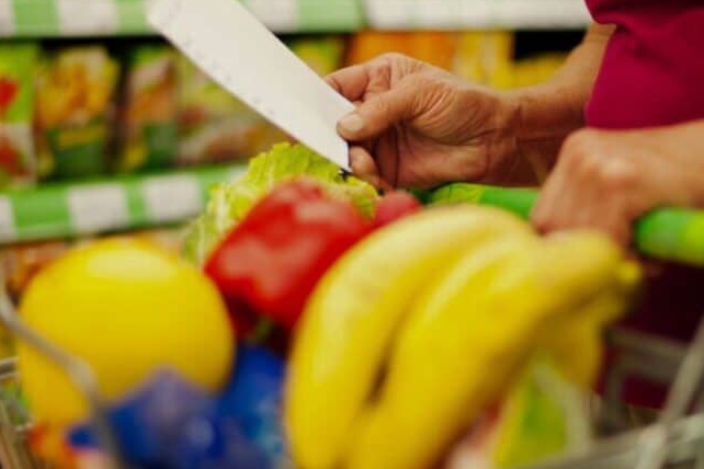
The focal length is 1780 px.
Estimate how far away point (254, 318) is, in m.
1.15
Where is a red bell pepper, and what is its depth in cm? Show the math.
Pixel: (282, 252)
Edge pixels: (227, 305), (341, 199)
Span in pixels = sqrt((341 - 227)^2 + (305 - 199)^2) = 156 px
Physical span ≈ 10.0 cm
Depth = focal length * physical span / span in pixels = 1780 * 10.0 / 156 = 114.1 cm
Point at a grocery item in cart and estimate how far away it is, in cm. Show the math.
Pixel: (122, 325)
Edge pixels: (21, 345), (223, 304)
Span in pixels = sqrt((223 - 21)^2 + (345 - 304)^2) = 206 px
Physical span ≈ 12.3 cm
Depth = focal length * physical span / span in pixels = 1780 * 12.3 / 206 = 106.3 cm
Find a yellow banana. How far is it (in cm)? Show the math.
Pixel: (368, 323)
Edge pixels: (290, 446), (450, 207)
Span in pixels = sqrt((450 - 290)^2 + (446 - 207)^2) = 288 px
Physical span ≈ 16.9 cm
Depth = focal length * physical span / span in pixels = 1780 * 16.9 / 288 = 104.5 cm
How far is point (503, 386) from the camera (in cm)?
100.7
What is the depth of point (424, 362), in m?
1.00
